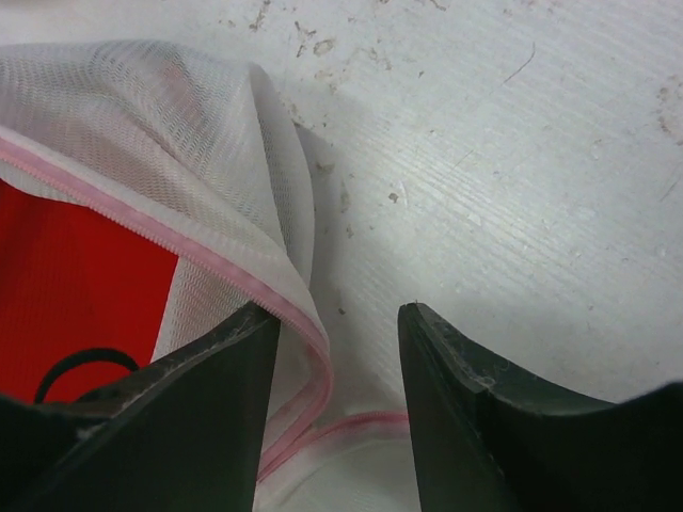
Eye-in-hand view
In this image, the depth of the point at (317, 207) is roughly 19.6 cm.
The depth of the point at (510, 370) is 8.8 cm.
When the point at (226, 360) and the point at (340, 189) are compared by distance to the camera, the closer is the point at (226, 360).
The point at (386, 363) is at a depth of 17.9 cm.
